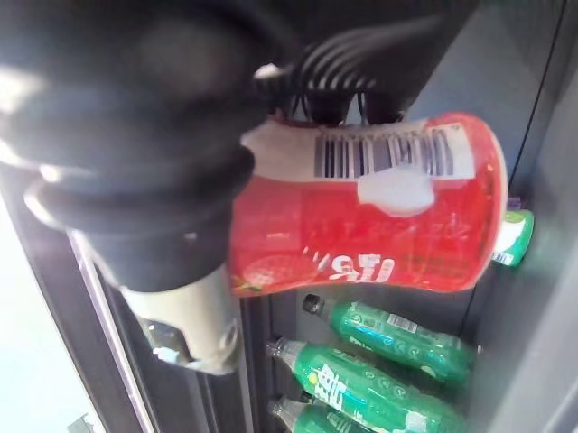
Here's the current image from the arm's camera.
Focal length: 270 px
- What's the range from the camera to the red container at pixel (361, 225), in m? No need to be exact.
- About 0.08 m.
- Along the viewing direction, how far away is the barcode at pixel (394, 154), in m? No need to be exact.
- Its depth is about 0.07 m.
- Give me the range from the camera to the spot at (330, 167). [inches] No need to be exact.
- The camera is 3 in from the spot at (330, 167).
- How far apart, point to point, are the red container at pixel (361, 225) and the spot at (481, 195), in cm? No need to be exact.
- My estimate is 3 cm.
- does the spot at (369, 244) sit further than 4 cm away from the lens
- Yep
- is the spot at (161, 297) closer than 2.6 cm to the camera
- Nope
